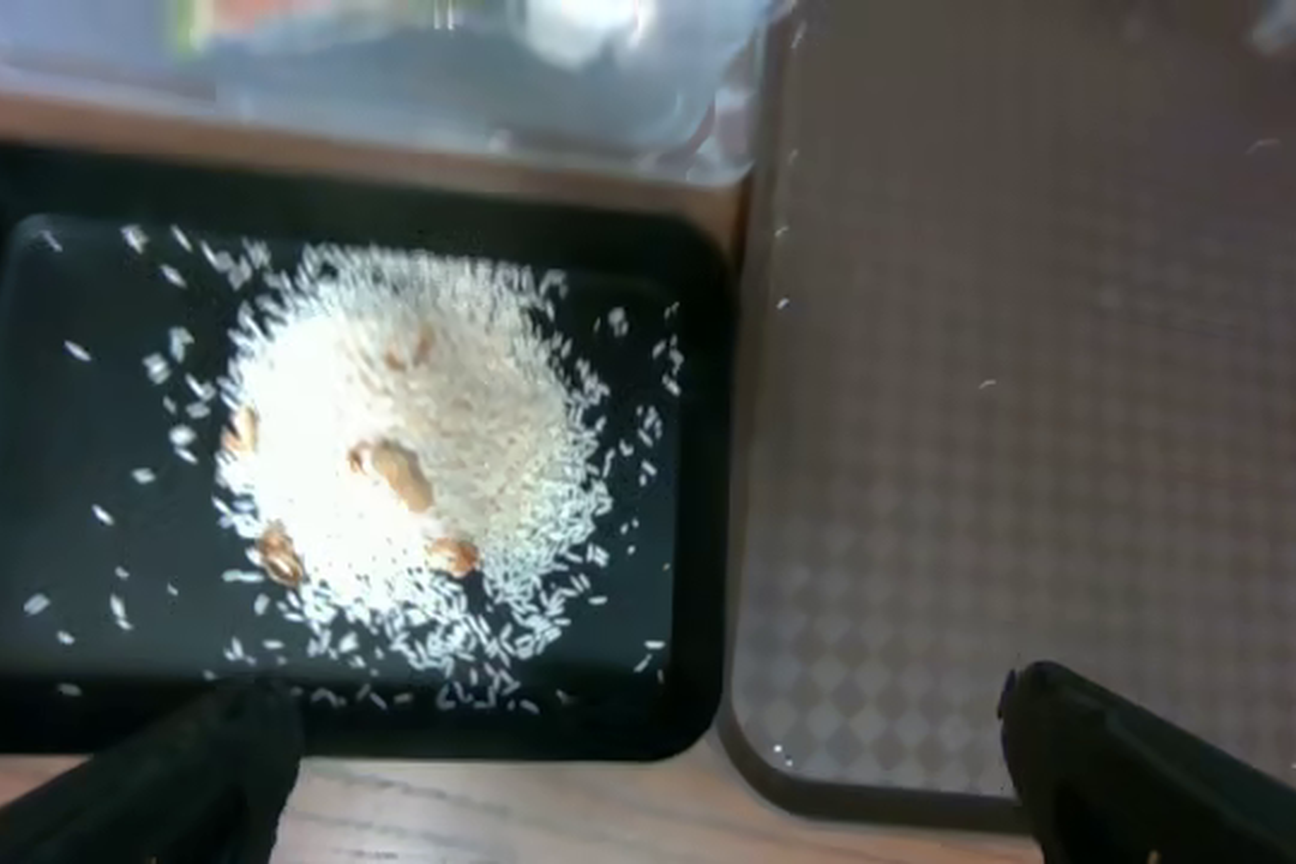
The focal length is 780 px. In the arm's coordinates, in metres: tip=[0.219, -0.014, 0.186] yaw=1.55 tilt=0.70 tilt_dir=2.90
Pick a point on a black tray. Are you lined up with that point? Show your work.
Black tray: at (10, 272)
Going straight down, the gripper lands at: (543, 643)
Gap right in the image ≈ -0.194 m
Gap up in the image ≈ 0.127 m
Image right, in the arm's axes = (cos(yaw), sin(yaw)) = (cos(1.55), sin(1.55)) = (0.021, 1.000)
Image up, in the arm's axes = (-sin(yaw), cos(yaw)) = (-1.000, 0.021)
Move = gap right * image right + gap up * image up = -0.194 * (0.021, 1.000) + 0.127 * (-1.000, 0.021) = (-0.131, -0.191) m
Target = tip + move = (0.219, -0.014) + (-0.131, -0.191) = (0.088, -0.205) m
Distance to move = sqrt((-0.131)^2 + (-0.191)^2) = 0.232 m
Lined up (within 0.02 m)? 0.232 >= 0.02, so no
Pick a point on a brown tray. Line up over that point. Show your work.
Brown tray: at (1062, 454)
Going straight down, the gripper lands at: (543, 643)
Gap right in the image ≈ 0.216 m
Gap up in the image ≈ 0.079 m
Image right, in the arm's axes = (cos(yaw), sin(yaw)) = (cos(1.55), sin(1.55)) = (0.021, 1.000)
Image up, in the arm's axes = (-sin(yaw), cos(yaw)) = (-1.000, 0.021)
Move = gap right * image right + gap up * image up = 0.216 * (0.021, 1.000) + 0.079 * (-1.000, 0.021) = (-0.074, 0.218) m
Target = tip + move = (0.219, -0.014) + (-0.074, 0.218) = (0.145, 0.204) m
Distance to move = sqrt((-0.074)^2 + 0.218^2) = 0.230 m
Lined up before the move (within 0.02 m)? 0.230 >= 0.02, so no
